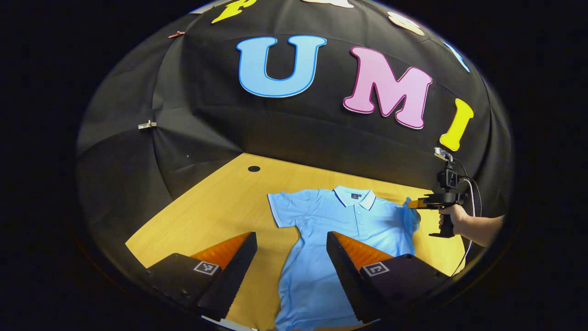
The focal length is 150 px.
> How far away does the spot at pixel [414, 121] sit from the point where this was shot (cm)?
39.9 cm
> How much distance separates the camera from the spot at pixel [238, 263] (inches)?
3.5 in
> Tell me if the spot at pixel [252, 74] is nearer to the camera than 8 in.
No
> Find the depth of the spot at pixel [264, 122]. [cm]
54.7 cm
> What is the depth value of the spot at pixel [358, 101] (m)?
0.420 m
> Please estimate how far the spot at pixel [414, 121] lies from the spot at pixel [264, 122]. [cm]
59.2 cm
